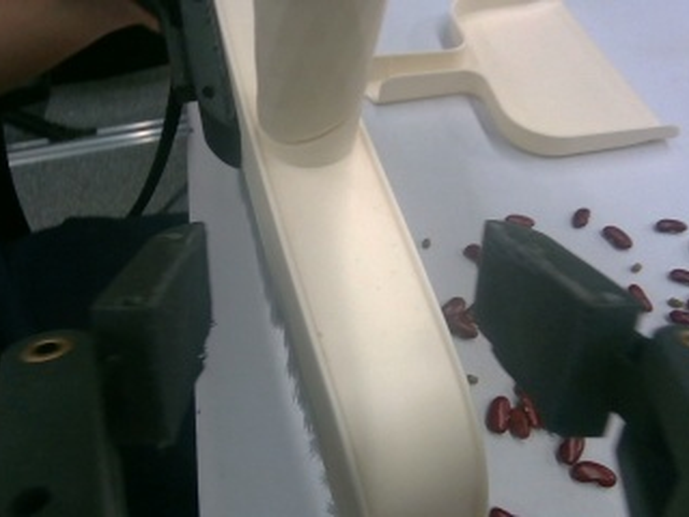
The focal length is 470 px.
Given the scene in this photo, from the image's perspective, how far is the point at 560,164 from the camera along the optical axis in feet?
0.97

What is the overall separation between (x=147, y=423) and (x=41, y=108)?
5.279ft

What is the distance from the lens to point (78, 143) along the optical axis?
1254 millimetres

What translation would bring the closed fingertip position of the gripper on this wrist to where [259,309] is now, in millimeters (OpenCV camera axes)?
(-45, 20, 129)

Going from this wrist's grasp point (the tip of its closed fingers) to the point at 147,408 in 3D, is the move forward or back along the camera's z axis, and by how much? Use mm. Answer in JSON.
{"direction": "back", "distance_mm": 44}

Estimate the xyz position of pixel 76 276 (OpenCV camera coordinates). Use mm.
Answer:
(-208, 14, 348)

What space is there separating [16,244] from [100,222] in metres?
0.07

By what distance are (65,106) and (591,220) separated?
59.30 inches

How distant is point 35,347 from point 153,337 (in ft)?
0.06

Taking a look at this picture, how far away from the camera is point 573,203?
0.918 ft

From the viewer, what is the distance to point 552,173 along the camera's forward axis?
292 millimetres

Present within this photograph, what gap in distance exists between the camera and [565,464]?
20.0cm

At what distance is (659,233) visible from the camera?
10.53 inches

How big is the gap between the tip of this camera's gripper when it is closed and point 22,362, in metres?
0.07

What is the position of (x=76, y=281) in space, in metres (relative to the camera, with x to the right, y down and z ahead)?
(-0.207, 0.017, 0.345)

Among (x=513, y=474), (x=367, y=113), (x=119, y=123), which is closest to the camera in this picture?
(x=513, y=474)

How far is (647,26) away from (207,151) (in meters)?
0.35

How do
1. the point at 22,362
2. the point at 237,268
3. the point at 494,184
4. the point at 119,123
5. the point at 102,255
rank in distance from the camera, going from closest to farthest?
the point at 22,362
the point at 237,268
the point at 494,184
the point at 102,255
the point at 119,123

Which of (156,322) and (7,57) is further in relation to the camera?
(7,57)

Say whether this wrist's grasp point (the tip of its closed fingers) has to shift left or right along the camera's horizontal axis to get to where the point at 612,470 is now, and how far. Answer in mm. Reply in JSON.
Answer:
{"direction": "right", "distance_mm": 109}

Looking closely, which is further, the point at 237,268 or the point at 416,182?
the point at 416,182

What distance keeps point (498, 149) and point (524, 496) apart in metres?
0.20

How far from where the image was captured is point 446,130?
0.32 m

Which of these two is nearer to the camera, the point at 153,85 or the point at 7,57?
the point at 7,57

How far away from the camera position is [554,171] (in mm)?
294

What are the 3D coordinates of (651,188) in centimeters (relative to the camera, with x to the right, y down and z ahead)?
(17.8, -4.1, 28.5)

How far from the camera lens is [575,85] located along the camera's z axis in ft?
1.10
